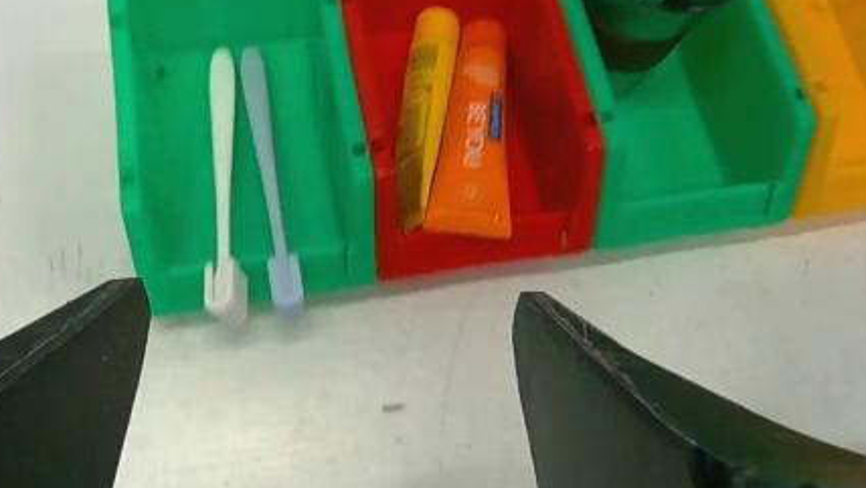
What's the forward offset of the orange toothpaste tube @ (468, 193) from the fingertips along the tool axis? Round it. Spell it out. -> Twenty centimetres
